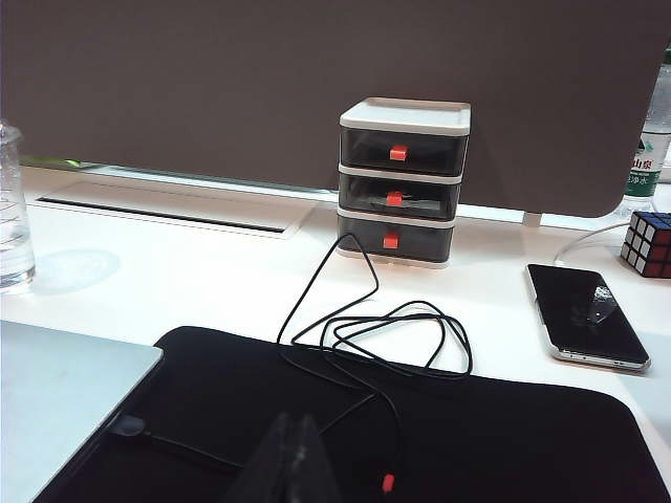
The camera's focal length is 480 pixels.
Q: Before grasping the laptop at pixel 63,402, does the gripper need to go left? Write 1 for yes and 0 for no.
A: 1
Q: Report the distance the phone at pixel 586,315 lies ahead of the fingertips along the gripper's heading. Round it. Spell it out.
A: Twenty-eight centimetres.
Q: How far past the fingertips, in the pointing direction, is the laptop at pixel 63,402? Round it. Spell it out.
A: Fourteen centimetres.
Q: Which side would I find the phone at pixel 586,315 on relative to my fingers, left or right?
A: Right.
